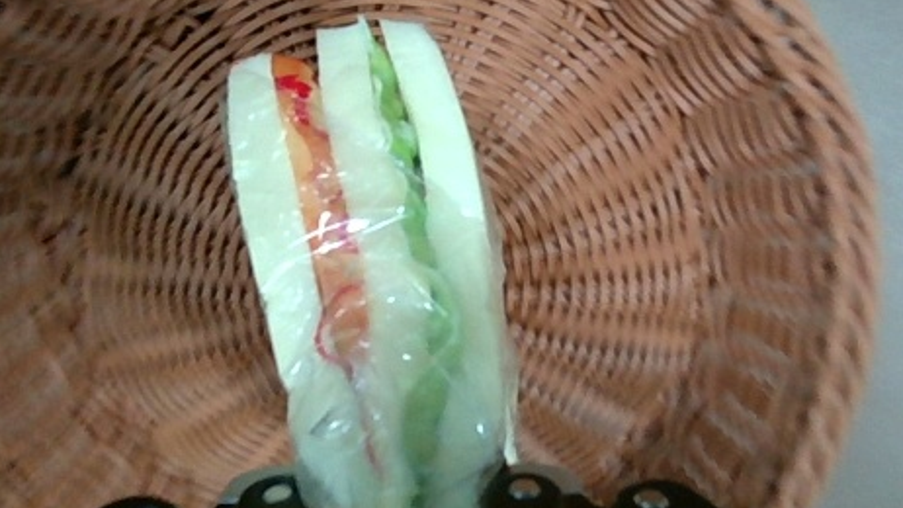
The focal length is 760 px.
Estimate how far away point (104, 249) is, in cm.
25.3
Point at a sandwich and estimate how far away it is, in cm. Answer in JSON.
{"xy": [376, 286], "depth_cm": 12.7}
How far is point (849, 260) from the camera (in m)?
0.211
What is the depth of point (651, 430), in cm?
26.6
